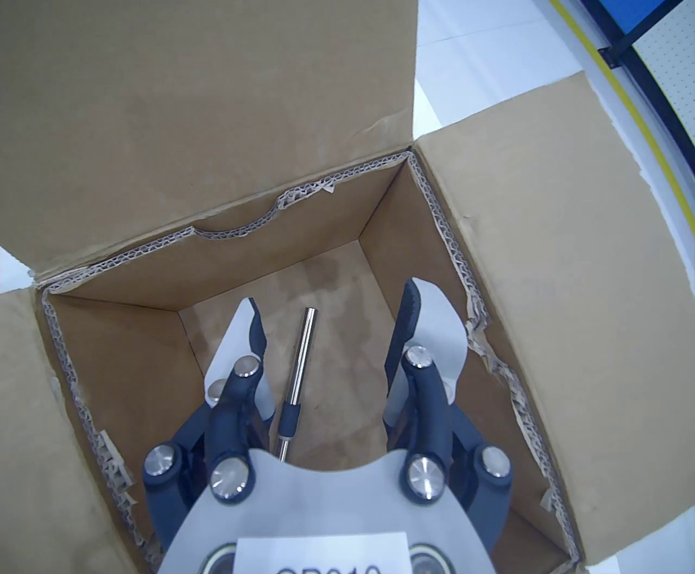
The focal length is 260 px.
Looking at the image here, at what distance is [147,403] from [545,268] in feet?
0.912

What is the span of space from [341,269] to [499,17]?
1782 mm

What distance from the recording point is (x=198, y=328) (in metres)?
0.284

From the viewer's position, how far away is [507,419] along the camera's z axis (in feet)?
0.561

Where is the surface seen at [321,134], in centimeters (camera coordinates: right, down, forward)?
(-0.9, -8.3, 14.1)

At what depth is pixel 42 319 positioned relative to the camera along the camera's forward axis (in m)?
0.131

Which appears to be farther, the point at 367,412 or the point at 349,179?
the point at 367,412

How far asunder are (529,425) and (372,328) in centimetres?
16.9

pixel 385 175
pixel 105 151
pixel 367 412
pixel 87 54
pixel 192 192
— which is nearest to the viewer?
pixel 87 54

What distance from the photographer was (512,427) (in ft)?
0.554

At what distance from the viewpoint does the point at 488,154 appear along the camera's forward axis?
159 mm

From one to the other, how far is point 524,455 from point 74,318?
0.967 feet

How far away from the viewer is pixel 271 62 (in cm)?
10.6

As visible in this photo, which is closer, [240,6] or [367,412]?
[240,6]

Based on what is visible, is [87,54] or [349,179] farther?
[349,179]

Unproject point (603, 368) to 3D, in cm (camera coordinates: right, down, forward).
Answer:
(16.5, 5.0, 15.1)

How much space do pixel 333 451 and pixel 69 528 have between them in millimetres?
220

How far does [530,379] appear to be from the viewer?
0.506ft

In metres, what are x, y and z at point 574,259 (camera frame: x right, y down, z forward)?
(0.147, -0.017, 0.154)

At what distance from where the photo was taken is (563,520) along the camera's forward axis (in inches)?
6.05

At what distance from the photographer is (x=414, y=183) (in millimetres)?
169

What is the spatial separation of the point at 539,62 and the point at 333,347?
1.783m

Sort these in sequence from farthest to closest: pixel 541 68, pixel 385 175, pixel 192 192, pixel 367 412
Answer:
1. pixel 541 68
2. pixel 367 412
3. pixel 385 175
4. pixel 192 192
